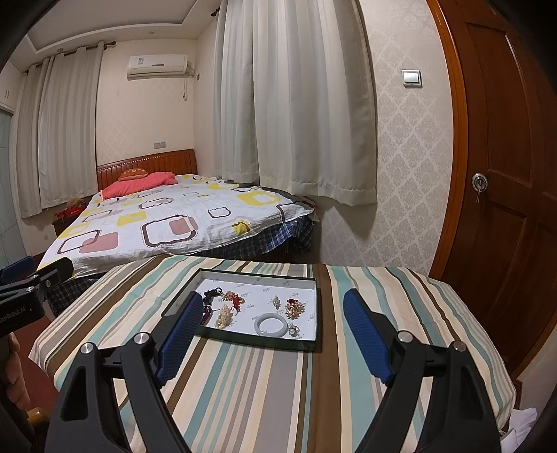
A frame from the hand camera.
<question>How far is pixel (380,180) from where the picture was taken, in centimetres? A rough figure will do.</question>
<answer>85 centimetres</answer>
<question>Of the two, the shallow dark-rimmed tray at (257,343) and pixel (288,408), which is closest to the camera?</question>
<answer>Pixel (288,408)</answer>
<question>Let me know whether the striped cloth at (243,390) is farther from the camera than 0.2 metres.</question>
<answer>Yes</answer>
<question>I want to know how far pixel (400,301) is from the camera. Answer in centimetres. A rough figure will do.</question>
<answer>46 centimetres</answer>
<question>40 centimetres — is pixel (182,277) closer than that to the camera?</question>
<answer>No</answer>
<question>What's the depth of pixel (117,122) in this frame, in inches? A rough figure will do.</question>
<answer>73 inches</answer>
